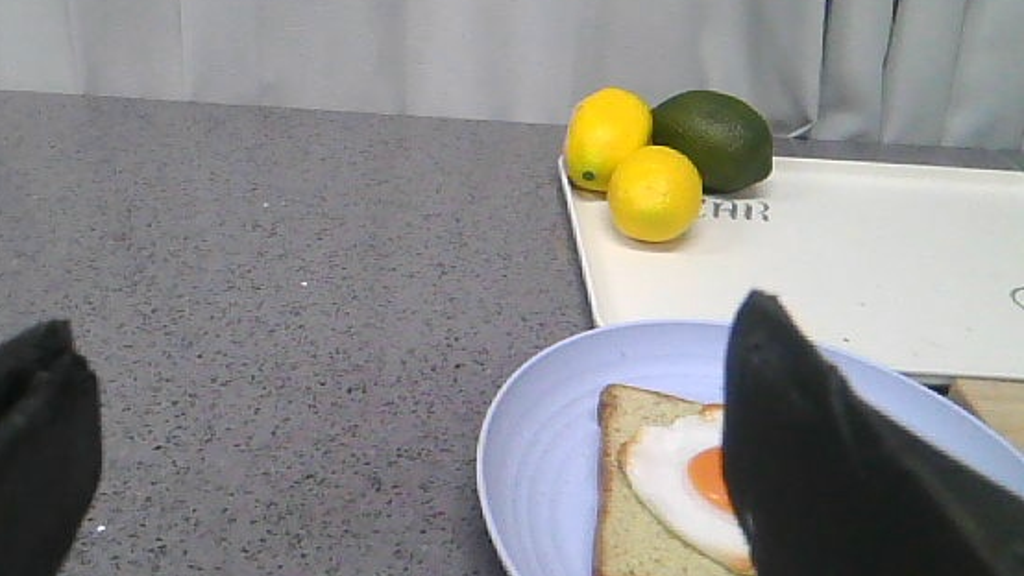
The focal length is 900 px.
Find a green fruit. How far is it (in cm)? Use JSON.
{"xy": [710, 126], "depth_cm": 62.4}
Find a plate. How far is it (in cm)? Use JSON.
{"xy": [540, 432], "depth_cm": 39.5}
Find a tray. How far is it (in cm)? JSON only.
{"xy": [895, 261], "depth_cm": 58.3}
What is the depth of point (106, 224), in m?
0.57
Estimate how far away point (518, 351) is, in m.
0.47
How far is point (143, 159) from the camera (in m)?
0.66
